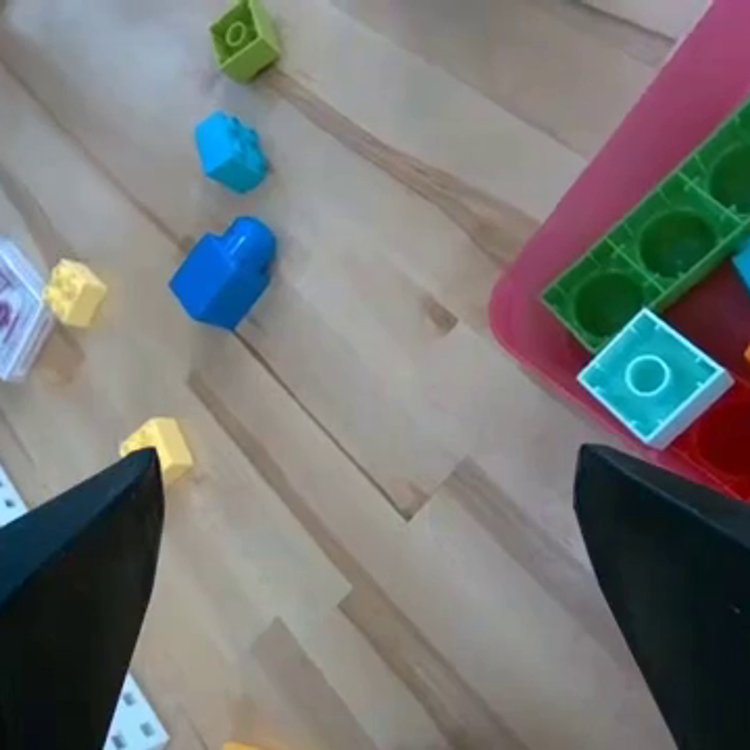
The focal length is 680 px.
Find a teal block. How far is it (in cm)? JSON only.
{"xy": [653, 378], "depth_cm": 21.5}
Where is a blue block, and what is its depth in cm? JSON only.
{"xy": [219, 282], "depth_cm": 35.3}
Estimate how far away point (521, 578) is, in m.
0.29
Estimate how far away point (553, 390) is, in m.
0.29
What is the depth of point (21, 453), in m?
0.48
